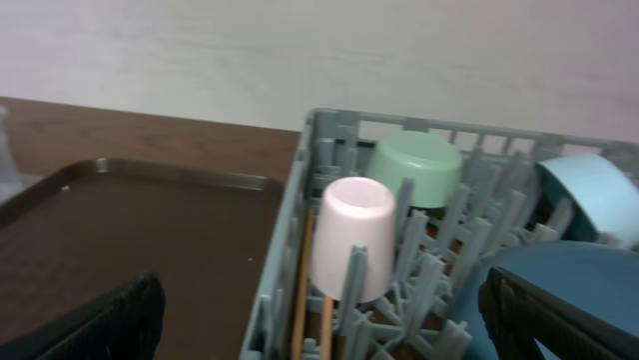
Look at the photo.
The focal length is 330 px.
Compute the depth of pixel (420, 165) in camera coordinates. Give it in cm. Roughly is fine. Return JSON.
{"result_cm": 34}

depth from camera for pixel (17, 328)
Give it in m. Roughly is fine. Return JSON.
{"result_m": 0.25}

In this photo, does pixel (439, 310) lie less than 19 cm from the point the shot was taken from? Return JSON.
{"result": false}

